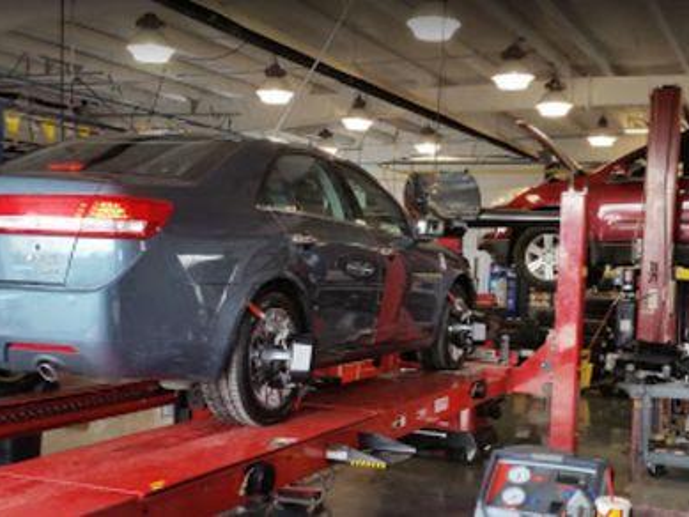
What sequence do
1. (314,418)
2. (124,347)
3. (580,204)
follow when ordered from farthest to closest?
(580,204), (314,418), (124,347)

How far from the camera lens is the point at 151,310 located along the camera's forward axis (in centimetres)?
280

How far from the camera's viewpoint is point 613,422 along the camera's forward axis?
780cm

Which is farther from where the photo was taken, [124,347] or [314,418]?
[314,418]

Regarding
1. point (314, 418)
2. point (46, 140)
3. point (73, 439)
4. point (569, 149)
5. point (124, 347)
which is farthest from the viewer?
point (569, 149)

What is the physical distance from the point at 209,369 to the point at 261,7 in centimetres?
720

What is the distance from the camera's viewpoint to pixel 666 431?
20.1ft

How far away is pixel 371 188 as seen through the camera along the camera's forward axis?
432 cm

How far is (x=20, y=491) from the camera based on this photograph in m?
2.36

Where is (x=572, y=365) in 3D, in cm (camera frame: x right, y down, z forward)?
(111, 52, 426)

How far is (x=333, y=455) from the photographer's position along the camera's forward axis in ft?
10.1

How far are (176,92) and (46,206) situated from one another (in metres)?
12.4

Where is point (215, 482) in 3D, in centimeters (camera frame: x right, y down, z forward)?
(-36, 63, 253)

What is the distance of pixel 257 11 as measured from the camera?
9.63 meters

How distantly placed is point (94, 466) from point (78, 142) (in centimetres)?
155

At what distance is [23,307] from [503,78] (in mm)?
6820

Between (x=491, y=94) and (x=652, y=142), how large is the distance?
6443mm

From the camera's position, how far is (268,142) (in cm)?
349

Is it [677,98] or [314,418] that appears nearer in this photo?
[314,418]

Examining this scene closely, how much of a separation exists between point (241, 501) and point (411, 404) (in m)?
1.32

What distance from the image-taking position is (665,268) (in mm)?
6579

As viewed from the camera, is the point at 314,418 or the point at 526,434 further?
the point at 526,434

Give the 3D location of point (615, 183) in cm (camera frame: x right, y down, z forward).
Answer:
(235, -65, 756)
